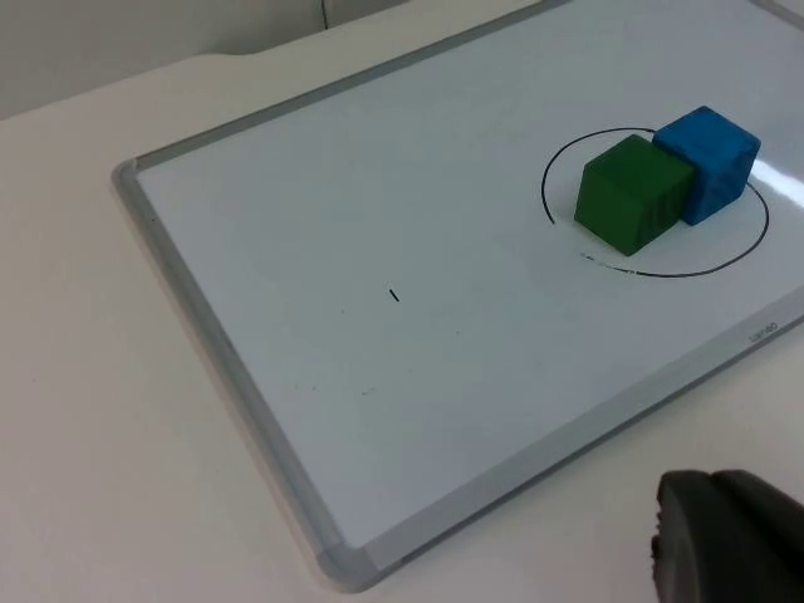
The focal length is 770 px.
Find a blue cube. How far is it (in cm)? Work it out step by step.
Position in the image: (712, 158)
Edge pixels: (686, 115), (733, 201)
Span in the image = sqrt((733 - 686)^2 + (201 - 115)^2) = 98 px
Real span ≈ 6.8 cm
Distance from the camera = focal length * real span / span in the image = 770 * 6.8 / 98 = 53.4 cm
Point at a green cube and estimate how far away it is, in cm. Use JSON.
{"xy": [632, 194], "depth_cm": 48.1}
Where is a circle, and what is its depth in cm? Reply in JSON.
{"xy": [679, 269], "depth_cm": 50.5}
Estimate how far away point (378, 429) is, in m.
0.442
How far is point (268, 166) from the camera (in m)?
0.600
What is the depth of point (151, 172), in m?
0.603
